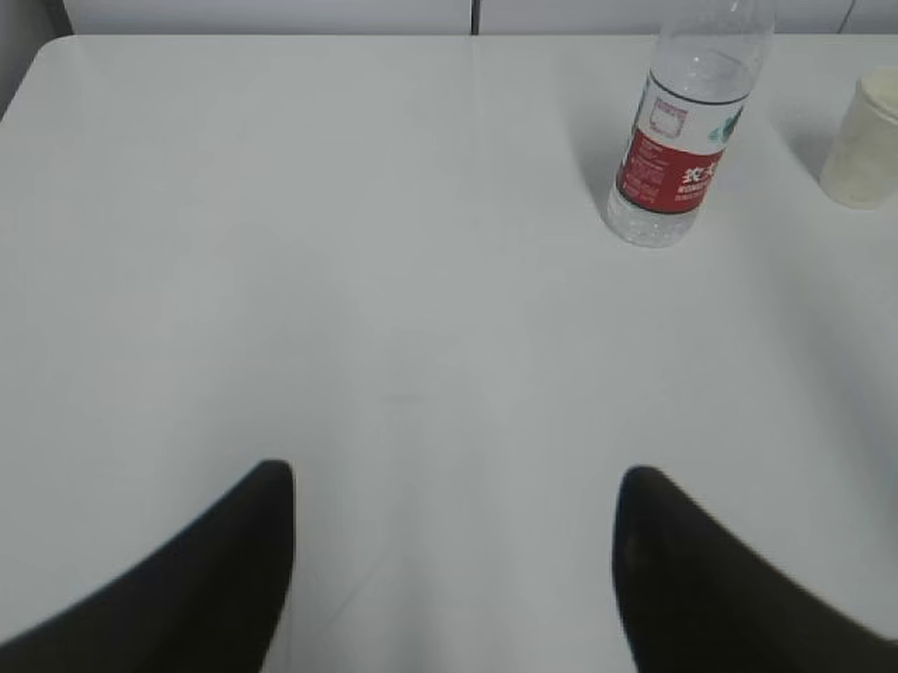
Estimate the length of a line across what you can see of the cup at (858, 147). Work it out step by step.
Physical size ≈ 9.2 cm
Endpoints: (858, 80), (858, 208)
Size in the image = 208 - 80 = 128 px
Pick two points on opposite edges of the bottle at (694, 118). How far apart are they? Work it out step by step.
Physical size ≈ 5.6 cm
Endpoints: (642, 99), (732, 132)
Size in the image = √((732 - 642)² + (132 - 99)²) = 96 px
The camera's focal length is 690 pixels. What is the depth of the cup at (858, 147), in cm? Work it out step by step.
Distance = focal length · physical size / size in the image = 690 · 9.2 / 128 = 49.6 cm
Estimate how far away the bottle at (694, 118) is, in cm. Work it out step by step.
Distance = focal length · physical size / size in the image = 690 · 5.6 / 96 = 40.2 cm
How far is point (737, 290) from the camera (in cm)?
45.9
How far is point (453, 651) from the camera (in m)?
0.31
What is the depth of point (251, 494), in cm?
10.2
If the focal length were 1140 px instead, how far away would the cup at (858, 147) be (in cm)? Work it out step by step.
Distance = focal length · physical size / size in the image = 1140 · 9.2 / 128 = 81.9 cm
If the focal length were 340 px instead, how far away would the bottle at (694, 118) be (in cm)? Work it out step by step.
Distance = focal length · physical size / size in the image = 340 · 5.6 / 96 = 19.8 cm
